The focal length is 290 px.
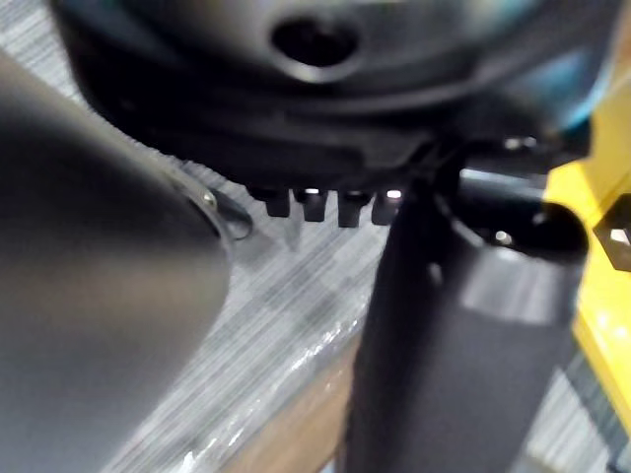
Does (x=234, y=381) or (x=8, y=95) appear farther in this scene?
(x=234, y=381)

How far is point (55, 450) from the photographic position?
2.37 inches

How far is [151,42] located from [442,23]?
0.039 metres

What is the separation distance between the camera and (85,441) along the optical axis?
6.7 cm

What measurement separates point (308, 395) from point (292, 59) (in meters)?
0.668

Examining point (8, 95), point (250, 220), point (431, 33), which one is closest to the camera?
point (431, 33)

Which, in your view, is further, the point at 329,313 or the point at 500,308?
the point at 329,313

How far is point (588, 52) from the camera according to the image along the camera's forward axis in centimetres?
3.6

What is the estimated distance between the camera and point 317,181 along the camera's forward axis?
0.068 metres

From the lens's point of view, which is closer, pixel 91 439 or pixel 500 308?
pixel 500 308

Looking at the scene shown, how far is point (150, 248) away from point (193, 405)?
0.676 m

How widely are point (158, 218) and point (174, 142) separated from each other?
17 millimetres

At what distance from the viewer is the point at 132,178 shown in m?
0.060

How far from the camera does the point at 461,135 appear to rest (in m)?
0.048

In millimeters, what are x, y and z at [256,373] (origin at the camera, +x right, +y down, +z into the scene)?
(-155, 258, 636)

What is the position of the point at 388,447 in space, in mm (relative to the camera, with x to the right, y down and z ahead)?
(11, 35, 54)

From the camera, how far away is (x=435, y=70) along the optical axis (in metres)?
0.040

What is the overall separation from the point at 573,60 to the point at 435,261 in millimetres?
31

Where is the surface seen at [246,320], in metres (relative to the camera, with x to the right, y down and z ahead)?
(-0.172, 0.141, 0.620)

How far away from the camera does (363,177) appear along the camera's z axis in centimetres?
6.1

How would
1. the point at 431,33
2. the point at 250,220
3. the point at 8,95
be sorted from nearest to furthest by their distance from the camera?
the point at 431,33, the point at 8,95, the point at 250,220

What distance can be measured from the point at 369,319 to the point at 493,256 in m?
0.028

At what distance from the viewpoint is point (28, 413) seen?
5.4 cm
